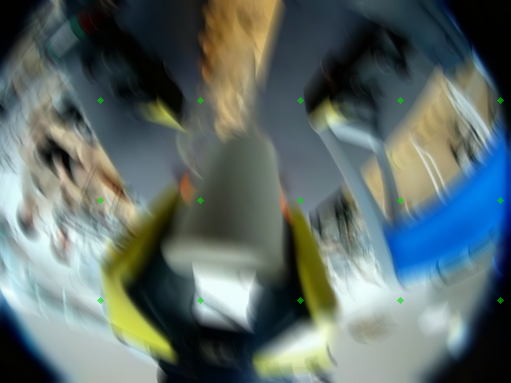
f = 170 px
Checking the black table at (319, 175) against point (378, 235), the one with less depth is point (378, 235).
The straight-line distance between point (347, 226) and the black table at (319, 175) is 227.6 centimetres.
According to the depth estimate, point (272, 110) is 25.4 centimetres from the camera.
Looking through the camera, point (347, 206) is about 228.6 centimetres away.
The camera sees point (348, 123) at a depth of 24.9 centimetres.
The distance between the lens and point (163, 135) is 30.2 centimetres.
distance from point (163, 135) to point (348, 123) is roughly 35.1 centimetres
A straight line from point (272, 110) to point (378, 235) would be 23.6 centimetres long.
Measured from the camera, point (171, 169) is 39.7 centimetres away.
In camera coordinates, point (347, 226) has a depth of 214.4 centimetres.
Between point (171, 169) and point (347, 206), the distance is 260.3 centimetres.
